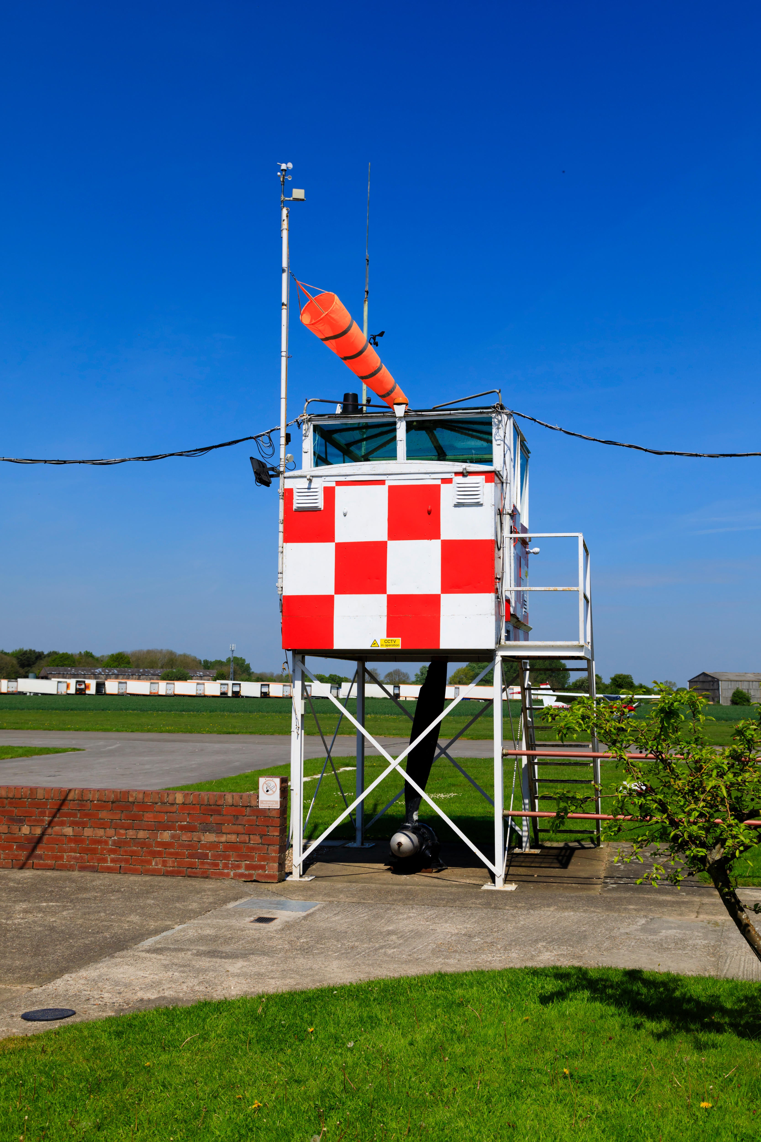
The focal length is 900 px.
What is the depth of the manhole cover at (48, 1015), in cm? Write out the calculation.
Opposite edges: (21, 1015), (75, 1013)
Real size: about 36.2 cm
Size in pixels = sqrt((75 - 21)^2 + (1015 - 1013)^2) = 54 px
Depth = focal length * real size / size in pixels = 900 * 36.2 / 54 = 603.3 cm
